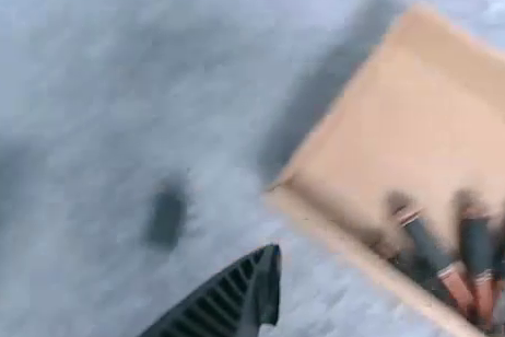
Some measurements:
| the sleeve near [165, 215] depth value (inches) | 12 |
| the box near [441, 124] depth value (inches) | 13 |
